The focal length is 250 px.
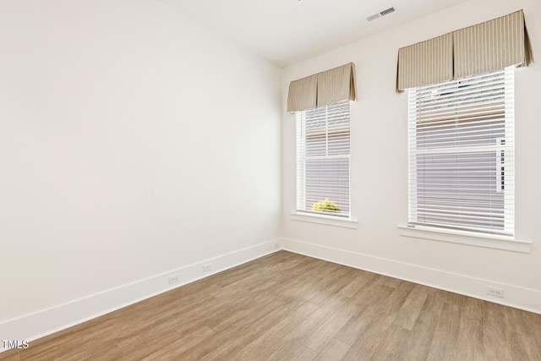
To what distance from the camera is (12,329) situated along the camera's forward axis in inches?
72.3

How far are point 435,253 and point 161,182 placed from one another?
315 centimetres

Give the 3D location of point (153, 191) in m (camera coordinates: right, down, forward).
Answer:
(-1.24, 0.12, 2.64)

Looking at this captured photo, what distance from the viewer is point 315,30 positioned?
3.15 m

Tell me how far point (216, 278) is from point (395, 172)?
2562 millimetres

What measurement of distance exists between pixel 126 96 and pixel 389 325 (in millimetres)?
3172

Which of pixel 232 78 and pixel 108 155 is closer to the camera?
pixel 108 155

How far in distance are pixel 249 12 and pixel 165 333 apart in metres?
3.28

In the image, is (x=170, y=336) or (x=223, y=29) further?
(x=223, y=29)

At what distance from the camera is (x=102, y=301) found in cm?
226

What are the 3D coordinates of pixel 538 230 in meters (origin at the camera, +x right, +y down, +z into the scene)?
(2.46, 0.46, 2.28)

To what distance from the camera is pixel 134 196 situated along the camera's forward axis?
2496 mm

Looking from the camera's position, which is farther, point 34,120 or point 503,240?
point 503,240

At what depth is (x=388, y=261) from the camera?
10.3 ft

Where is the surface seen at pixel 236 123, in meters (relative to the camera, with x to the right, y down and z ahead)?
(-0.48, -0.81, 3.48)

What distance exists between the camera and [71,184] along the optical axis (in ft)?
6.91

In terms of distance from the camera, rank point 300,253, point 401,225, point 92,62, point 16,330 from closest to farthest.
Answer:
point 16,330 < point 92,62 < point 401,225 < point 300,253

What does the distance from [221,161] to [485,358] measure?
305 centimetres

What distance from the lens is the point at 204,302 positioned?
2475 mm

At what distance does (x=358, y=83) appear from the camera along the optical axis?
3393 mm

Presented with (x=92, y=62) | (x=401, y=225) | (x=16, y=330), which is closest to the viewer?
(x=16, y=330)

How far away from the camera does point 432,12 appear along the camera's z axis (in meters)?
2.78

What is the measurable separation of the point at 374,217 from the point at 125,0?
366 cm
